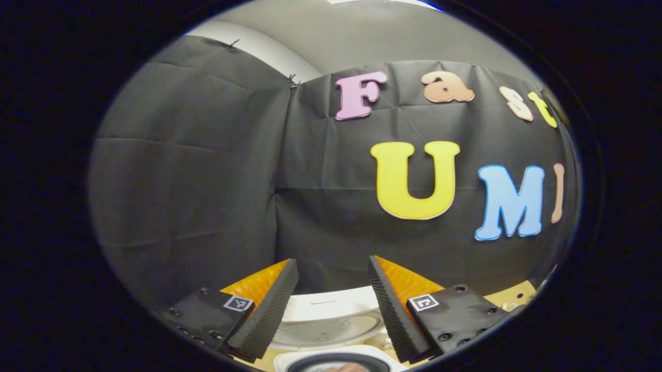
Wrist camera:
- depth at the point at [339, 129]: 29.0 in
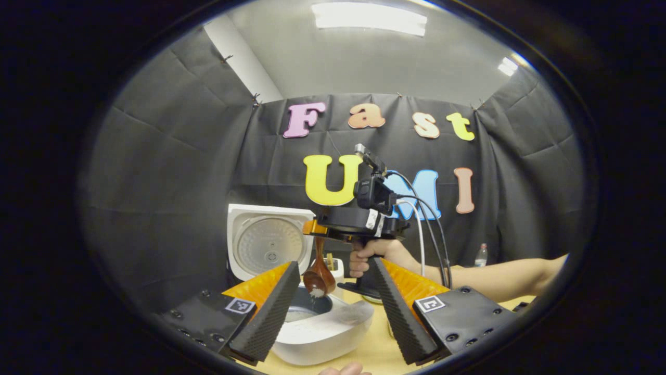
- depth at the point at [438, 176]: 33.6 in
